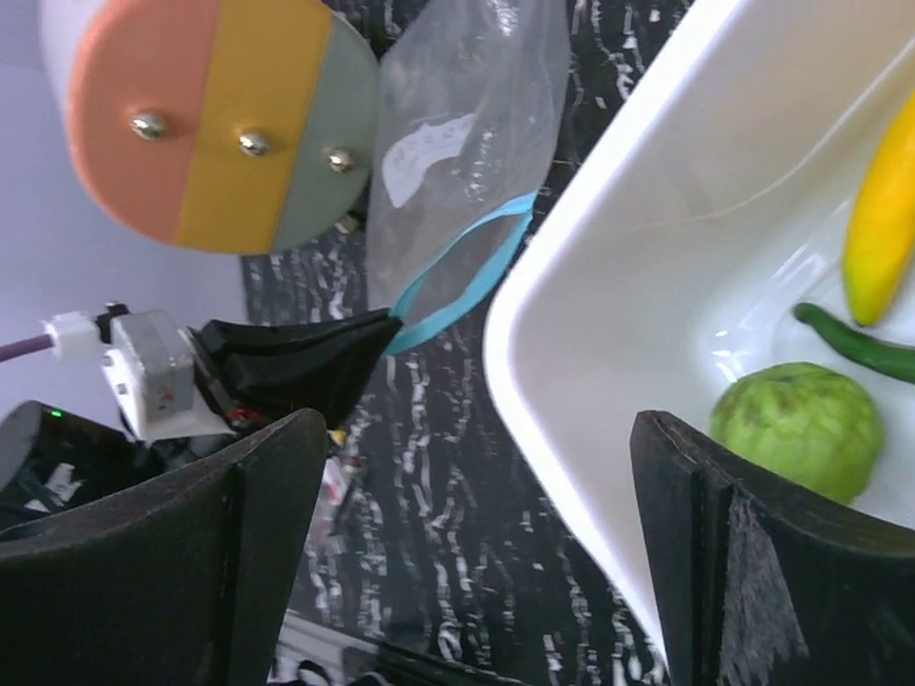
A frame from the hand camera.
Measured at the fingertips, my distance to the white plastic tub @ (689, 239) is 178 mm.
